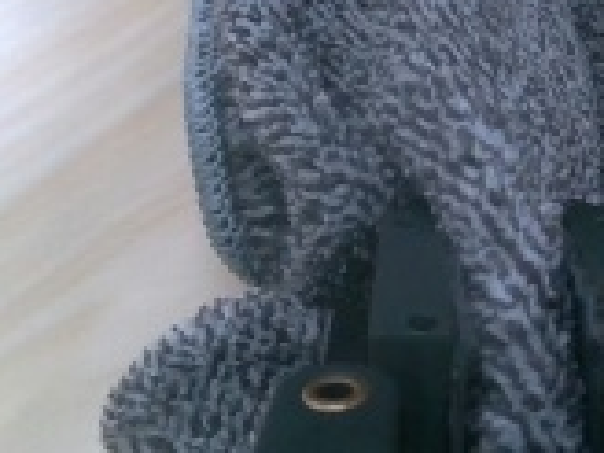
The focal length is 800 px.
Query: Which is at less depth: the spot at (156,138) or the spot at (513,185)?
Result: The spot at (513,185).
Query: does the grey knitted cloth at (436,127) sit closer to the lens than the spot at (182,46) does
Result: Yep.
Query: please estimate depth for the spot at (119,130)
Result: 20 cm.
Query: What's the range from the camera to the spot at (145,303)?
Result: 17 cm.
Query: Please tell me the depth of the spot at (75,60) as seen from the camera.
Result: 21 cm.
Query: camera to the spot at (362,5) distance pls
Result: 10 cm.
